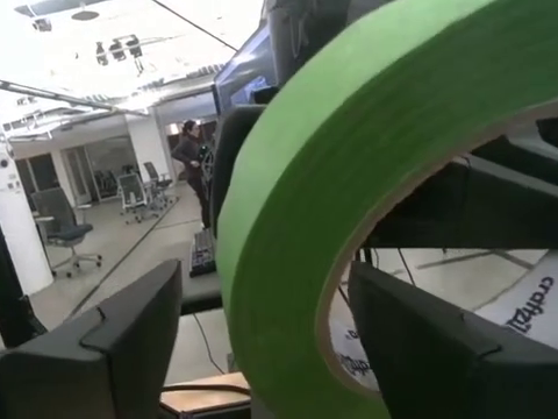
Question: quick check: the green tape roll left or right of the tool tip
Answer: right

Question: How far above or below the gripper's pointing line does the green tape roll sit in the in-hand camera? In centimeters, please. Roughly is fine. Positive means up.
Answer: 6

